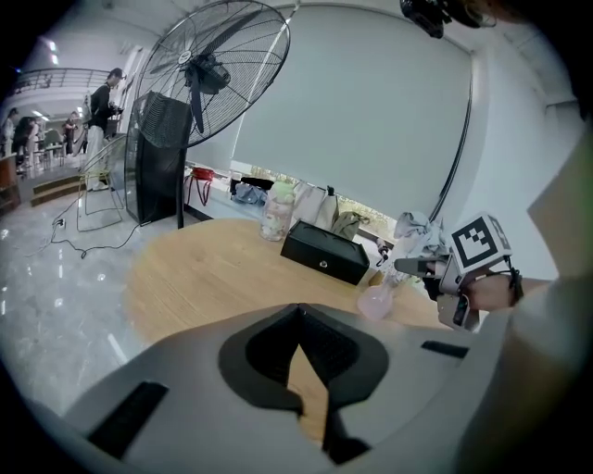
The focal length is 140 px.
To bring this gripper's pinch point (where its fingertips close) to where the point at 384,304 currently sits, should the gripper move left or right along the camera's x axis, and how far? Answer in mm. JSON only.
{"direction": "right", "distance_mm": 197}

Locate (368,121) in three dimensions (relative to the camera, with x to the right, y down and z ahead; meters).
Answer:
(0.495, -0.794, 0.739)

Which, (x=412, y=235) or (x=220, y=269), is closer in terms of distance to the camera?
(x=220, y=269)

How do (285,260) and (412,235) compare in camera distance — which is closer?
(285,260)

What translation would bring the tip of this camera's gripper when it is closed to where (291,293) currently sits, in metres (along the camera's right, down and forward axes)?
(-0.019, 0.070, 0.177)

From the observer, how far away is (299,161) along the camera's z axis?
97.4cm

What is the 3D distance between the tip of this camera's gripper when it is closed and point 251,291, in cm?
18.6

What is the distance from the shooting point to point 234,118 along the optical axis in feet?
1.20

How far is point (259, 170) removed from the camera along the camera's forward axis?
110.4cm

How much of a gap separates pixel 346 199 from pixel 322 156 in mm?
366

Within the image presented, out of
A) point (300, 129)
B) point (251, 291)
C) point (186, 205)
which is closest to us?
point (251, 291)

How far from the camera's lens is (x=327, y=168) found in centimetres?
94.2

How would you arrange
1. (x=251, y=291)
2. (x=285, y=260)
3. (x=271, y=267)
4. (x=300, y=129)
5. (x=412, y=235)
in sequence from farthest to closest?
1. (x=300, y=129)
2. (x=412, y=235)
3. (x=285, y=260)
4. (x=271, y=267)
5. (x=251, y=291)

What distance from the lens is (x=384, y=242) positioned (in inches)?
38.48

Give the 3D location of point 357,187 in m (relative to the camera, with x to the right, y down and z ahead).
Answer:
(0.441, -0.358, 0.939)

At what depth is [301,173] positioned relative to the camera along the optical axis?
3.300ft

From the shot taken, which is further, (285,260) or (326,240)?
(326,240)

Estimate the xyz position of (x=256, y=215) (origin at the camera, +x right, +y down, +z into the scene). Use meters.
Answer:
(-0.292, -0.155, 0.987)

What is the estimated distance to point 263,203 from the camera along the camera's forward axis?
3.089 ft

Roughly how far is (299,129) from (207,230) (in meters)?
0.97

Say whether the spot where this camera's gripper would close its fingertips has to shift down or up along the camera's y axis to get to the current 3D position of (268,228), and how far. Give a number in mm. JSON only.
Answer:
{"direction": "up", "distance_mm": 80}

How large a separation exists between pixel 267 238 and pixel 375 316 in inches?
14.88

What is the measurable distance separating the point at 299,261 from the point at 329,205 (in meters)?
0.52

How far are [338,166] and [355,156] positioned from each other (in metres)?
0.14

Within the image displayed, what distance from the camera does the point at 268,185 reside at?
0.98 meters

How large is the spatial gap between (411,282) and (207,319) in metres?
1.06

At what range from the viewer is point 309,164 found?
0.97m
